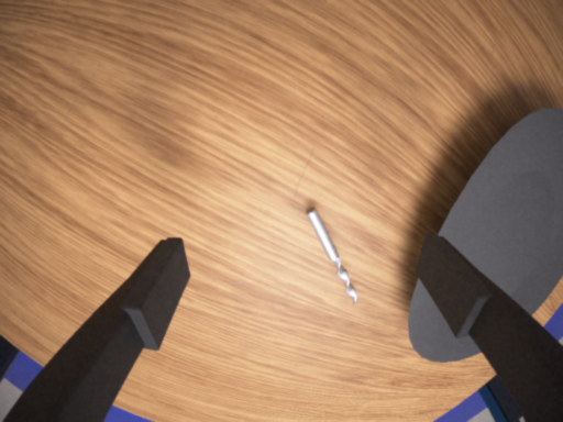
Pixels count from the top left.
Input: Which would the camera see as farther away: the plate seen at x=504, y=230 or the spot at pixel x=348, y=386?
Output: The spot at pixel x=348, y=386
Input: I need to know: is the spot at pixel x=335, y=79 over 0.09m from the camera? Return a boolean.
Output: True
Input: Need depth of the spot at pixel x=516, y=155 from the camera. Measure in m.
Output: Around 0.12m
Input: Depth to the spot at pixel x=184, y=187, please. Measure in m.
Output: Around 0.13m
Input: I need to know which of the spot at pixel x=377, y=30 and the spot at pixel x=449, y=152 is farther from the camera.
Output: The spot at pixel x=449, y=152
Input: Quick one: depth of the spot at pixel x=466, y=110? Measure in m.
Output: Around 0.12m
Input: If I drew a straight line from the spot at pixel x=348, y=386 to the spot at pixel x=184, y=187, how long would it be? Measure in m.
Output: Around 0.25m
